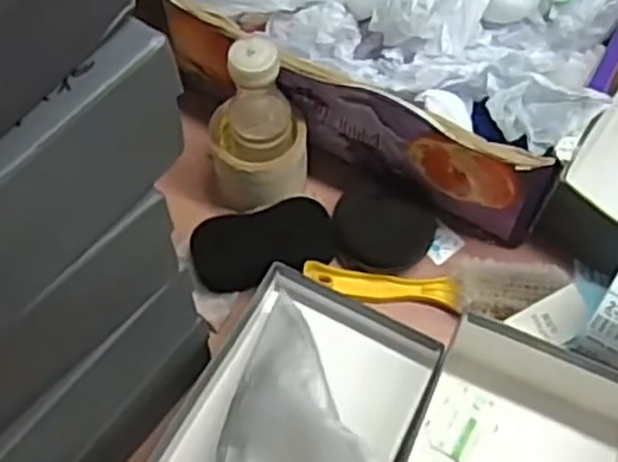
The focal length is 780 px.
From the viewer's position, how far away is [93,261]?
1.369ft

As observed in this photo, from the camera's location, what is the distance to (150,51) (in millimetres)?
361

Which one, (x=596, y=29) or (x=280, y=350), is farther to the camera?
(x=596, y=29)

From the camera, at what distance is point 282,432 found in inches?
21.46

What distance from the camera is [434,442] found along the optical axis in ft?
2.088

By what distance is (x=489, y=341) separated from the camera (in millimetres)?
654

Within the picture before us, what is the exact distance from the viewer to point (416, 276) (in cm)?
71.2

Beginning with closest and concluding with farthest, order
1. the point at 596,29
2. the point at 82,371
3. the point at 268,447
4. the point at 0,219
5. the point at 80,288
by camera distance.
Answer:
the point at 0,219, the point at 80,288, the point at 82,371, the point at 268,447, the point at 596,29

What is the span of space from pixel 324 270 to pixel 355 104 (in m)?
0.150

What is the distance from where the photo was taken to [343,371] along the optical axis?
2.145 feet

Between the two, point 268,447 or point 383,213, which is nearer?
point 268,447

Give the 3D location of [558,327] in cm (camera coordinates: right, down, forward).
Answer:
(21.0, 8.1, 66.1)

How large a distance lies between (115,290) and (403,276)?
0.319 meters

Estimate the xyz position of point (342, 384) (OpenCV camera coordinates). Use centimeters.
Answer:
(2.7, 12.5, 64.9)

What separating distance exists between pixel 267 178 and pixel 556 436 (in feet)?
1.081

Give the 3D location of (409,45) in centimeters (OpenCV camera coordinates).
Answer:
(8.9, -16.3, 67.4)

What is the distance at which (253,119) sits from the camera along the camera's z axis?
66.9 cm

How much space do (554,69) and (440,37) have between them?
0.114m

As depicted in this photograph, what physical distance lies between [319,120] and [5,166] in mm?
421

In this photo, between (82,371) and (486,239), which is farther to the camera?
(486,239)

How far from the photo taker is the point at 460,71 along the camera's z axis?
654 mm

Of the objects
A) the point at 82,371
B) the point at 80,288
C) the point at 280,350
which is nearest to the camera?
the point at 80,288

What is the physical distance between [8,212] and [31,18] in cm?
8.4
